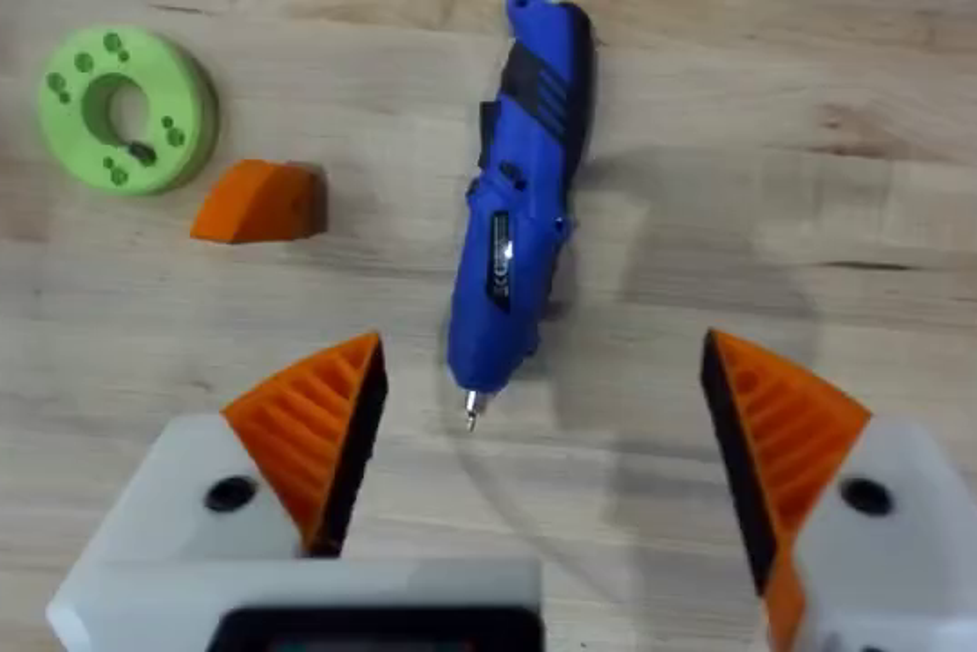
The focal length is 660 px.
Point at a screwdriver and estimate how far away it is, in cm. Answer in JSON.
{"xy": [520, 218], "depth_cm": 33.0}
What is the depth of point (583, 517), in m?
0.394
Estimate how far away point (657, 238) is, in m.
0.369
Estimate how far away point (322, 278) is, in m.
0.381
